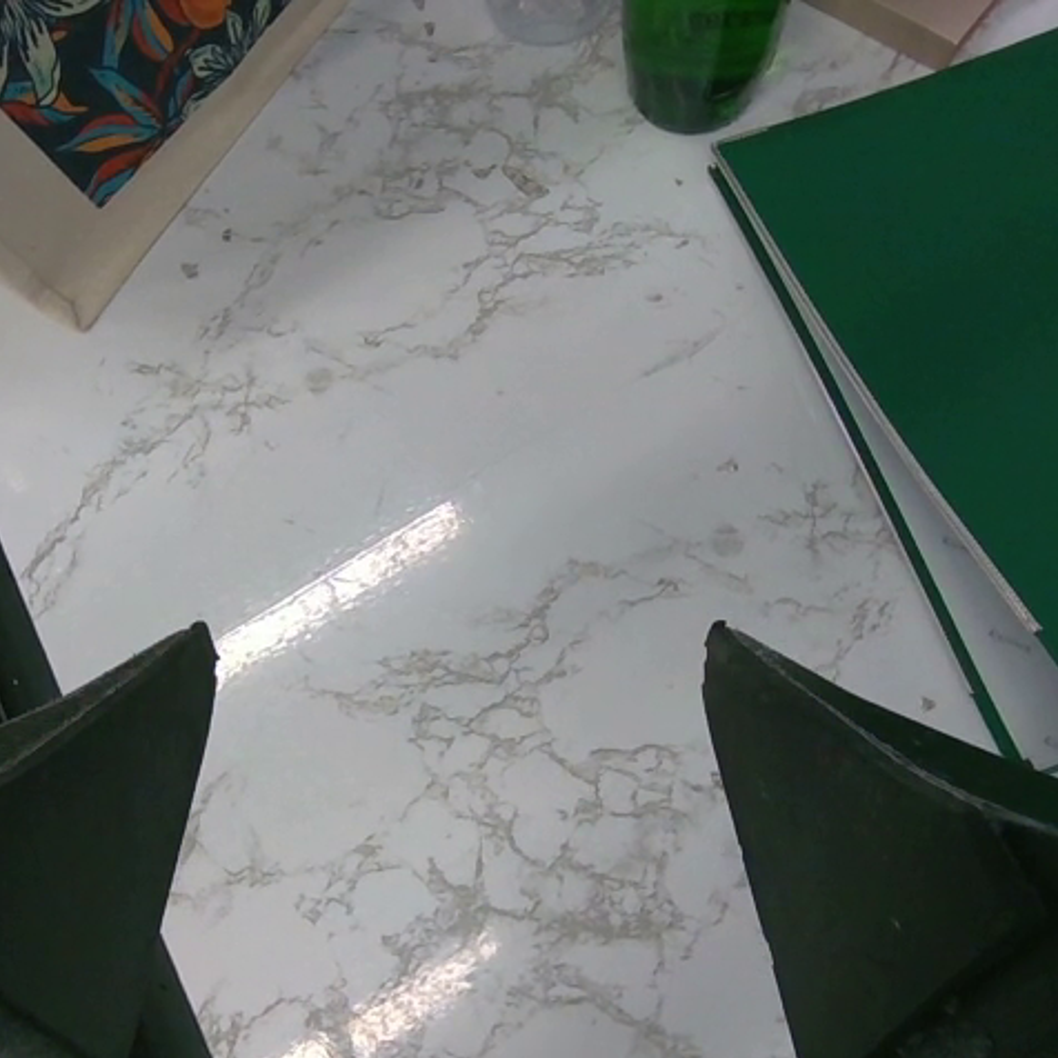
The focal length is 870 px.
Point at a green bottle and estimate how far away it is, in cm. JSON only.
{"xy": [696, 54], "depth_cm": 35.3}
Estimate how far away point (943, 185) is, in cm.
35.5
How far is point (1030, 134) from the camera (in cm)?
35.7
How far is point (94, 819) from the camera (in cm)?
10.2
